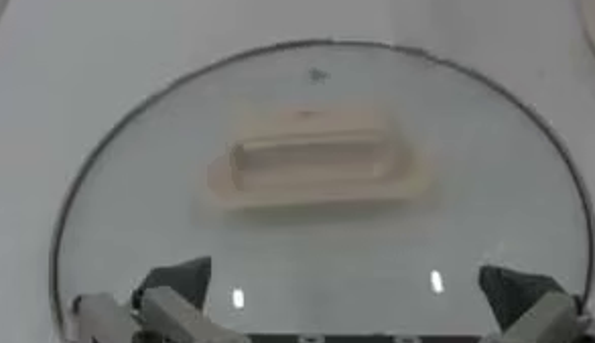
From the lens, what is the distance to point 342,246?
34.7 centimetres

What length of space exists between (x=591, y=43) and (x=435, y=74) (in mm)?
111

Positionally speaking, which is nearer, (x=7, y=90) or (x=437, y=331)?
(x=437, y=331)

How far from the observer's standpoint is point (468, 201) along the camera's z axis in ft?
1.170

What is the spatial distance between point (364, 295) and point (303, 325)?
0.108ft

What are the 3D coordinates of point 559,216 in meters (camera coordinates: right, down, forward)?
(0.136, 0.023, 0.345)

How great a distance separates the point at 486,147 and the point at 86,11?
325mm

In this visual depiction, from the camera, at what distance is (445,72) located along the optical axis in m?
0.426

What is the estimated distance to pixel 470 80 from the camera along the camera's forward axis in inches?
16.46

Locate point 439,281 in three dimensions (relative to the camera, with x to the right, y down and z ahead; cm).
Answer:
(7.0, 5.3, 33.0)

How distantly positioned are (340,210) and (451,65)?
0.138 m

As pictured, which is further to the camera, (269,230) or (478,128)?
(478,128)

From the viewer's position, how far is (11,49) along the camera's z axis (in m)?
0.493

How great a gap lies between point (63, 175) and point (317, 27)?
200 millimetres

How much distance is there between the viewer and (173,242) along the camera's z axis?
0.356 m

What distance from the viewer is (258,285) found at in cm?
33.8

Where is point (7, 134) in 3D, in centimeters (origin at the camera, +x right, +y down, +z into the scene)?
(-18.6, -2.4, 43.2)

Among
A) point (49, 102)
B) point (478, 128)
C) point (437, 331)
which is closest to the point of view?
point (437, 331)

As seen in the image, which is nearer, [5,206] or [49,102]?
[5,206]

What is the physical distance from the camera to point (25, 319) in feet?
1.121

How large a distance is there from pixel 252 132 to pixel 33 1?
12.01 inches

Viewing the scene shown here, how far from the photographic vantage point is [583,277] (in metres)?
0.321

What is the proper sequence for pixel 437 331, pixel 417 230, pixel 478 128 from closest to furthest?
pixel 437 331 → pixel 417 230 → pixel 478 128
